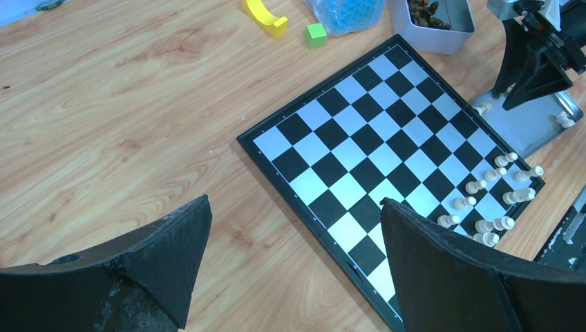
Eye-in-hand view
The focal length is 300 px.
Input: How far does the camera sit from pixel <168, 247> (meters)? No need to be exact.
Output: About 0.10 meters.
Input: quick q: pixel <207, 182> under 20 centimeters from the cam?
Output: No.
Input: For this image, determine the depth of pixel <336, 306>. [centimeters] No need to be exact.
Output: Looks like 35 centimeters.
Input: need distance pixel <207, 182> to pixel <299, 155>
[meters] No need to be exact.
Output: About 0.12 meters apart.
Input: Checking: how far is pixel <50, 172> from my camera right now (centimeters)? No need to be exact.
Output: That's 35 centimeters.
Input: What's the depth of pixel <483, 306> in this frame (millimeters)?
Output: 68 millimeters, roughly.
